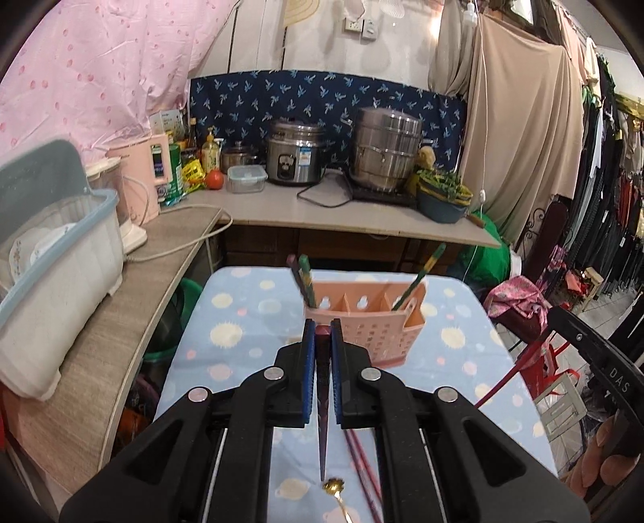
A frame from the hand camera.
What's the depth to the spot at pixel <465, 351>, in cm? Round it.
about 42cm
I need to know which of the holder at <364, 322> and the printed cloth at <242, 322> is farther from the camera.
the printed cloth
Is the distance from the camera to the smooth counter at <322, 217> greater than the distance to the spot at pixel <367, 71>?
no
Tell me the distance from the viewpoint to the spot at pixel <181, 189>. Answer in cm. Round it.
about 77cm
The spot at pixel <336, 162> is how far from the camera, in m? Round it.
about 1.25m
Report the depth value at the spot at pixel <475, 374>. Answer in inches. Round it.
about 15in
